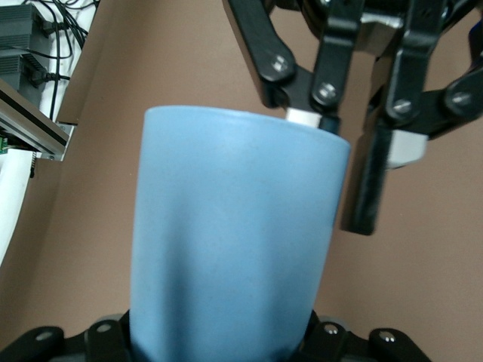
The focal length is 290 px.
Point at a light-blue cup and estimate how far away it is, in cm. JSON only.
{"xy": [237, 199], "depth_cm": 7.9}
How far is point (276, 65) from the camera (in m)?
0.10
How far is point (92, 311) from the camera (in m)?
0.44
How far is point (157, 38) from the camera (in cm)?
59.3
